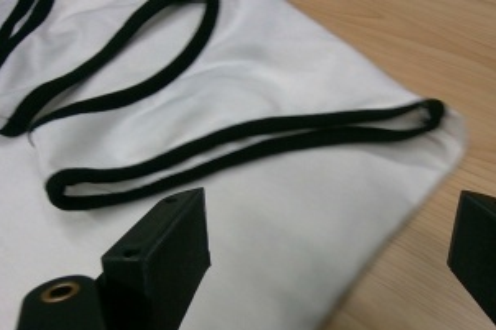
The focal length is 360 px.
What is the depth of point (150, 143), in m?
0.177
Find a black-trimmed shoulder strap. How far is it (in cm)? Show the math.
Position in the image: (330, 128)
Edge pixels: (48, 193), (443, 104)
Size in pixels = √((443 - 48)² + (193 - 104)²) = 405 px
Real size ≈ 18.6 cm
Distance from the camera = focal length × real size / size in pixels = 360 × 18.6 / 405 = 16.5 cm
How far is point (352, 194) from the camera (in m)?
0.158
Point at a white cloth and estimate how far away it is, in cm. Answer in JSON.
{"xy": [309, 207], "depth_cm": 15.6}
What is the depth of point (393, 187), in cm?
15.8
